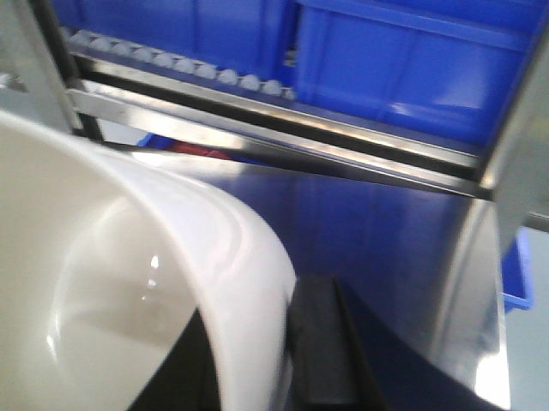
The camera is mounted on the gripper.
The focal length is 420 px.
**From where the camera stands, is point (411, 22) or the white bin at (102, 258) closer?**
white bin at (102, 258)

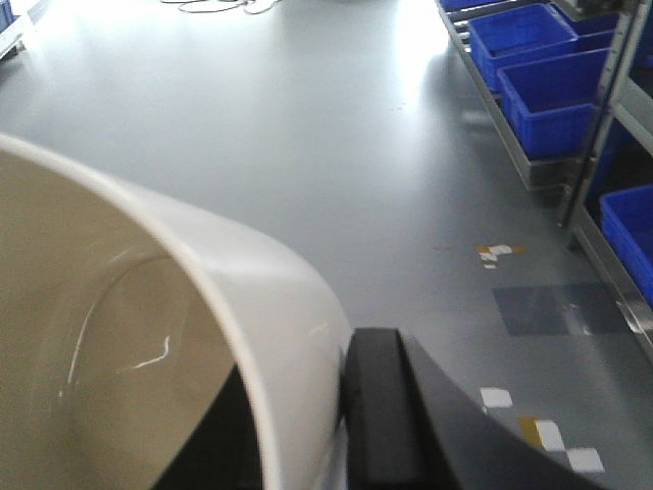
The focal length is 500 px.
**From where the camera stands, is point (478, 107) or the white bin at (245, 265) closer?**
white bin at (245, 265)

